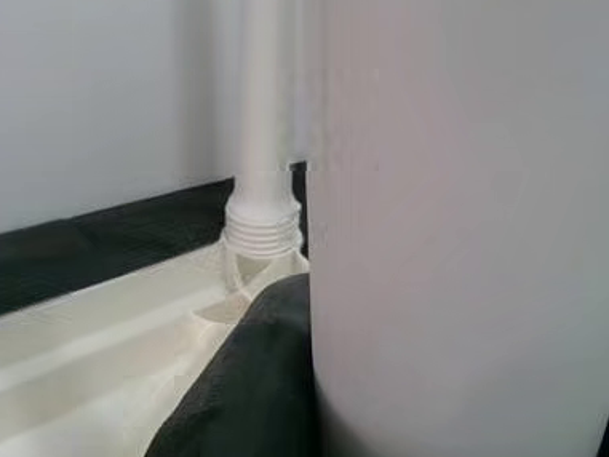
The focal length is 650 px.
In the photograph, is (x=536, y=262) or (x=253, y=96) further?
(x=253, y=96)

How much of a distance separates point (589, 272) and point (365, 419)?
0.083ft

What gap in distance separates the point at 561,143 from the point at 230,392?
3.7 cm

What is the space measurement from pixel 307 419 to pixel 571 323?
0.027m

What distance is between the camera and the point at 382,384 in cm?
6.0

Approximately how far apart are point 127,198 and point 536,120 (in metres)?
0.545

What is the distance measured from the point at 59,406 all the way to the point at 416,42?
14.52 inches

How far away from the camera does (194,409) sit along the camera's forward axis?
6.3cm

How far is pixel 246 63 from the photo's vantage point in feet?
1.230

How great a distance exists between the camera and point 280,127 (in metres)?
0.400

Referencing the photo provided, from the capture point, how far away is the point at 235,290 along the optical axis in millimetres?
445

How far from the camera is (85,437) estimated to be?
0.363 m

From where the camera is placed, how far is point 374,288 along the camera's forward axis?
5.8 cm

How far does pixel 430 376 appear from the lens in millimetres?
57

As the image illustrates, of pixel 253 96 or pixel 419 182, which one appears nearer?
pixel 419 182

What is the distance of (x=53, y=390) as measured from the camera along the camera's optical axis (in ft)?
1.248

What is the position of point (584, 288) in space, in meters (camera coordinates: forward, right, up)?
(0.054, 0.024, -0.005)

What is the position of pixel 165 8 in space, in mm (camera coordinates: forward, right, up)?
(514, -103, 166)

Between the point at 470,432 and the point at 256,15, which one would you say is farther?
the point at 256,15

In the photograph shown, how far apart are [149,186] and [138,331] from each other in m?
0.188

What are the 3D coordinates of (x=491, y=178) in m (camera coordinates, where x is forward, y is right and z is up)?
(0.052, 0.015, 0.004)
